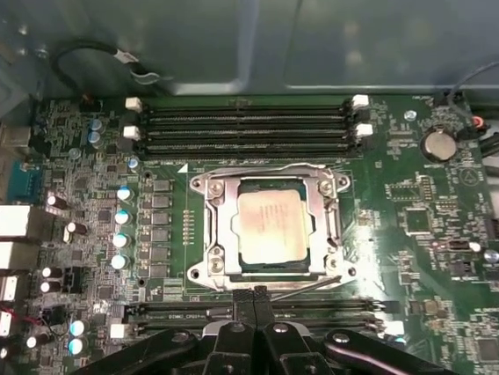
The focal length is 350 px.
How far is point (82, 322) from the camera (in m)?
0.194
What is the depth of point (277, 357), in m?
0.093
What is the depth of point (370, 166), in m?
0.228
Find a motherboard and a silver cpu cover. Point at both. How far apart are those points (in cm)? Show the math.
Motherboard: at (184, 201), depth ≈ 22.1 cm
Silver cpu cover: at (269, 227), depth ≈ 20.8 cm
Gap across the image ≈ 5.4 cm
Depth gap = 22.1 - 20.8 = 1.3 cm
Total distance = sqrt(gap across the image^2 + depth gap^2) = sqrt(5.4^2 + 1.3^2) = 5.6 cm
